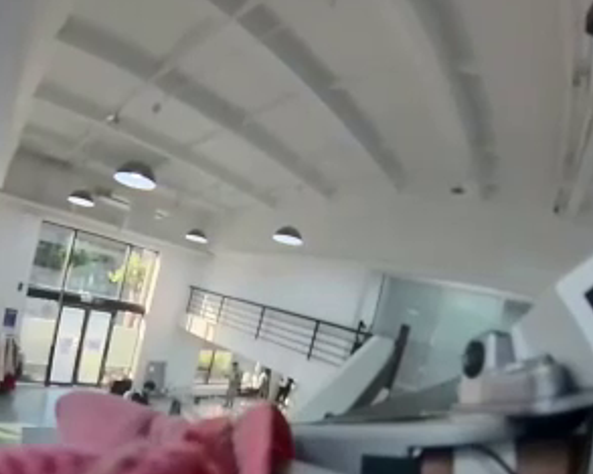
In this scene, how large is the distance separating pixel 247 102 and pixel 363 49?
1.721 metres

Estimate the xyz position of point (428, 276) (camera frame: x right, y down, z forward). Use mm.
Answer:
(2298, 617, 5434)

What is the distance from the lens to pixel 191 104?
3.818 m

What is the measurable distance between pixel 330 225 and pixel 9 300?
23.221ft

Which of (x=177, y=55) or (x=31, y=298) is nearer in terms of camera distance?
(x=177, y=55)

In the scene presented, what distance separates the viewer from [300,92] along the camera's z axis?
3.842 meters

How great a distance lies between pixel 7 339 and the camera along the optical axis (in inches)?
162.71

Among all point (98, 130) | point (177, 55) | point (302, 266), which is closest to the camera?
point (177, 55)

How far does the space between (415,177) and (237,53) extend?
3460 millimetres

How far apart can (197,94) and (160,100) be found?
54.8 centimetres

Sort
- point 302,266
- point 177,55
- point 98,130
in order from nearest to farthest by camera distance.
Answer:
point 177,55 < point 98,130 < point 302,266

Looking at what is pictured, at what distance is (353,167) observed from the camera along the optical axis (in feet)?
18.129

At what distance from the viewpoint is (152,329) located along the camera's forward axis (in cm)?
668.0

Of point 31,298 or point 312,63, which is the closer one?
point 312,63

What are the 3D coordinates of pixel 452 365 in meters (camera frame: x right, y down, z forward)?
(3.156, 2.309, 5.688)

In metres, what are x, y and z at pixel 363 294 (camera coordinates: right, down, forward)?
(1.261, 1.035, 5.809)

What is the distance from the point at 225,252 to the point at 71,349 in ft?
15.401

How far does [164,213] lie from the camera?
632.3cm

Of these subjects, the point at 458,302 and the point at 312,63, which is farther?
the point at 458,302

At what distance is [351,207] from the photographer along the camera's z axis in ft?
20.543

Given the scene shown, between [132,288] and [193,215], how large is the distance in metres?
2.475

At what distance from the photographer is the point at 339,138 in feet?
15.555

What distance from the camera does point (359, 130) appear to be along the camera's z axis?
168.44 inches
